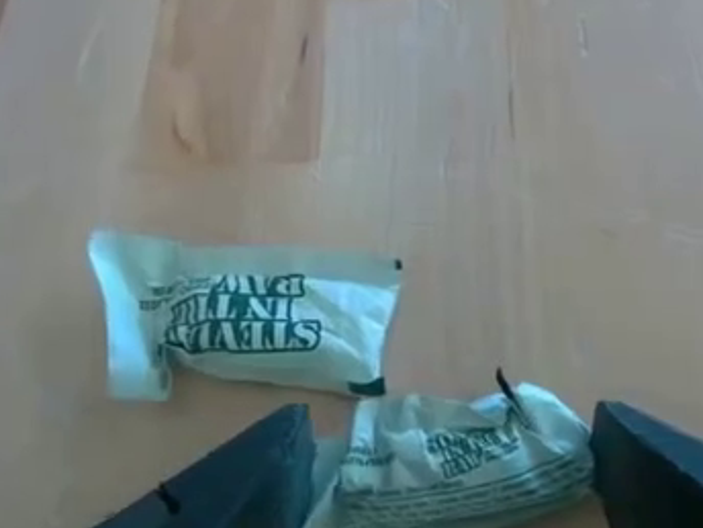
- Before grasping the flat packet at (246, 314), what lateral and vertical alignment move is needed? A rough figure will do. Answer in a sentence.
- Move the gripper 0.04m left and 0.02m up.
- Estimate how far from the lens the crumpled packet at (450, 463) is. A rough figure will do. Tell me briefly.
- Around 0.10m.
